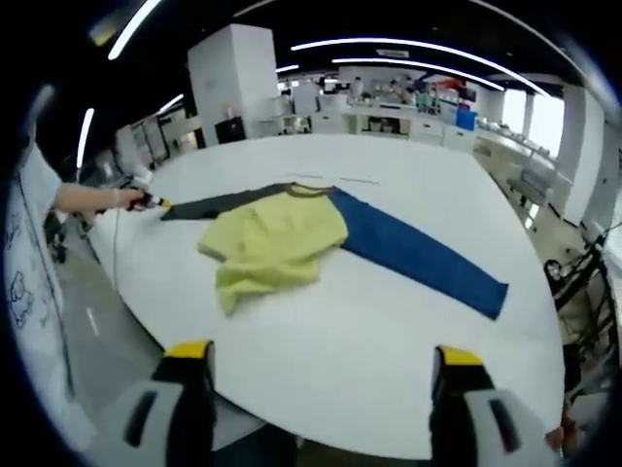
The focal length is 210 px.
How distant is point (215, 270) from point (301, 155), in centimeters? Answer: ~62.9 cm
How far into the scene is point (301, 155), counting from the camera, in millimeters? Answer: Roughly 787 mm from the viewpoint.
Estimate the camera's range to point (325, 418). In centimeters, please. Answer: I'd say 17.1 cm.
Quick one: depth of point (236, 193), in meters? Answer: Depth: 0.580 m.
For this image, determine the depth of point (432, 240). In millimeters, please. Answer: Depth: 355 mm.
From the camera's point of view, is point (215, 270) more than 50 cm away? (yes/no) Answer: No
